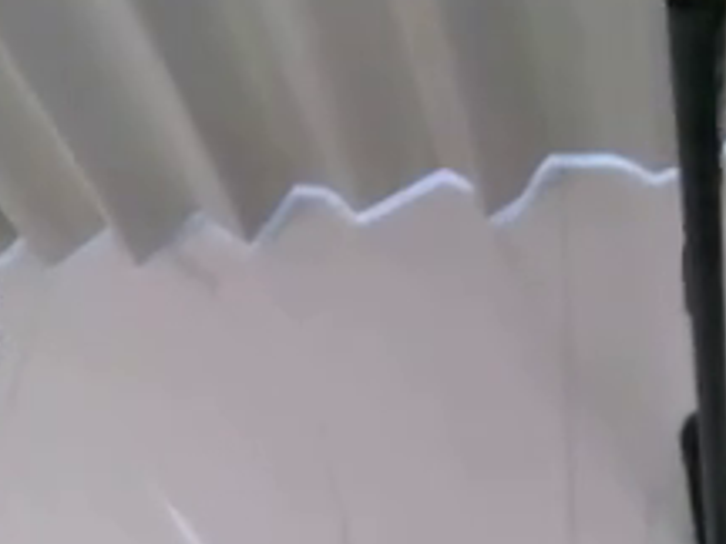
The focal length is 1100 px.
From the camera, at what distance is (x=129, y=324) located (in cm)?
157.8

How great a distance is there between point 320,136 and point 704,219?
2.978ft

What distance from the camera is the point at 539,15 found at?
4.588 ft

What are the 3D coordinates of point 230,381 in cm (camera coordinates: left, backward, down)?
(17.9, -146.7, 15.0)

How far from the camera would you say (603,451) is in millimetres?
1266

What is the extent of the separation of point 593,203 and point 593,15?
0.868ft

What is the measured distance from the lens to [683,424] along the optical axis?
1251 millimetres

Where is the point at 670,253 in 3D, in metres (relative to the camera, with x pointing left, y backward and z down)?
(-0.396, -1.428, -0.021)

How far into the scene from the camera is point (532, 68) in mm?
1456

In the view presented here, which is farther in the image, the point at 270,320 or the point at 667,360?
the point at 270,320

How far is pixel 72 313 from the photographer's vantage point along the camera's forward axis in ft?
5.297

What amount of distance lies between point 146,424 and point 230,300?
22.2 centimetres

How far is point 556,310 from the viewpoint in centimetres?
141.5

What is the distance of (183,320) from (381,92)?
0.425 m

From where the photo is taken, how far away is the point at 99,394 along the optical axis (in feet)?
4.933

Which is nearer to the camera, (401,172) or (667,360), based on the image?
(667,360)

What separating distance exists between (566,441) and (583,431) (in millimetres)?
24

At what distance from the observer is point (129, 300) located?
5.274 feet

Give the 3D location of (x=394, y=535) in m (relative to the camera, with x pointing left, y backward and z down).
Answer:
(-0.037, -1.258, 0.310)

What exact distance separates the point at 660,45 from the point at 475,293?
386 millimetres

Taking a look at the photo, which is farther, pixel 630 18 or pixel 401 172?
pixel 401 172
